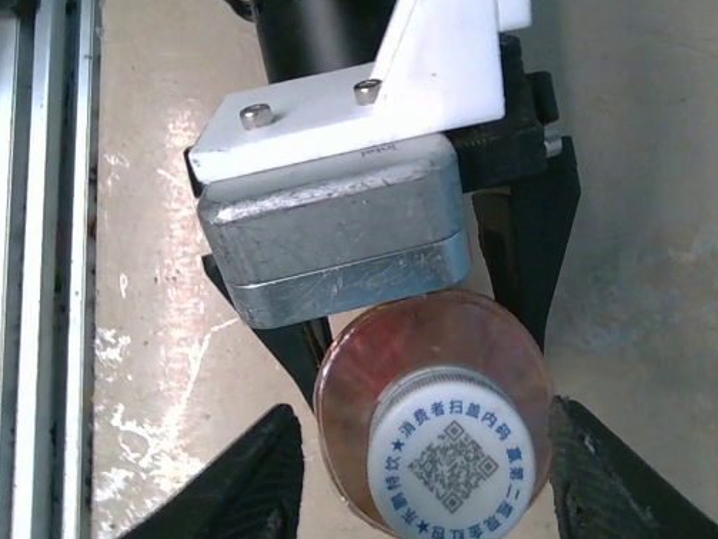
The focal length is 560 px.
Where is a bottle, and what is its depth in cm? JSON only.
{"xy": [434, 392], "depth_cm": 9.8}
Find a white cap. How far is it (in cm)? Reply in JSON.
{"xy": [450, 461], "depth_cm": 9.7}
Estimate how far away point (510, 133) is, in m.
0.10
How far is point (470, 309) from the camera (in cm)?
14.3
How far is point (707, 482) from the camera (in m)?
0.28
